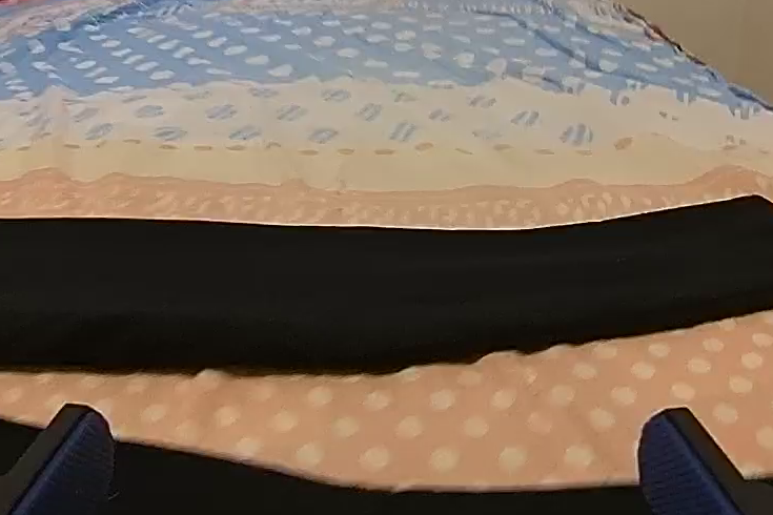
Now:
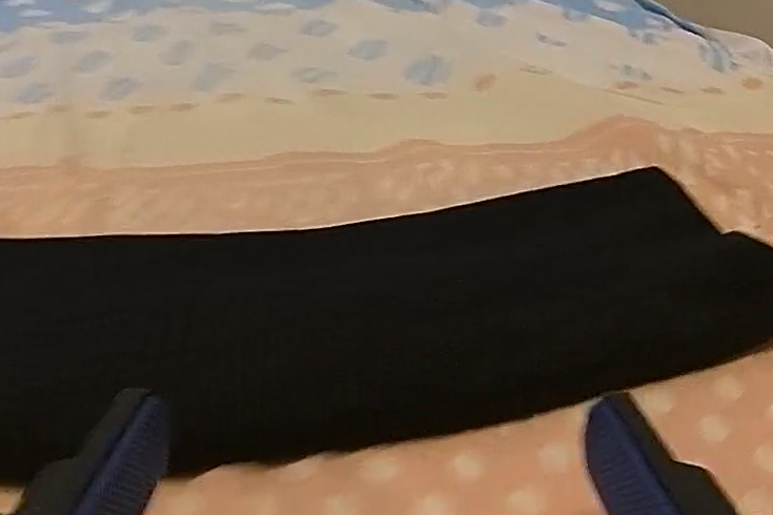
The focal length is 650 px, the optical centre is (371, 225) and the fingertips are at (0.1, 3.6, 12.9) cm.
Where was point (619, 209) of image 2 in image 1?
[730, 219]
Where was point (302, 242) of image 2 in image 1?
[507, 238]
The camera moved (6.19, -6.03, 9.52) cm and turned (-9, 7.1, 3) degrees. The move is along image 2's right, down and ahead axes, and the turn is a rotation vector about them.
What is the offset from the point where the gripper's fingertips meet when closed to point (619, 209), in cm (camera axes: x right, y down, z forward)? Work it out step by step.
Match in image 1: (730, 219)
Lens distortion: large, but it has little effect on this depth
With the camera's turn undone = (730, 219) rotated by (9, -7.1, -3) degrees = (632, 103)
Parallax in y = 103 - 209 = -106 px
Pixels from centre = 103 - 225 = -122 px
Depth = (focal length × move down - pixels from centre × move ahead) / parallax = (650 × (-6.03) - (-122) × 9.52) / (-106) = (-3919.5 - (-1161.44)) / (-106) = -2758.06 / (-106) = 26.0 cm
Right of the camera ≈ 10.4 cm
Down from the camera ≈ -0.7 cm
Offset = (right, down, depth) - fingertips = (10.4, -0.7, 26.0) - (0.1, 3.6, 12.9) = (10.3, -4.3, 13.1) cm
Between the fingers? no
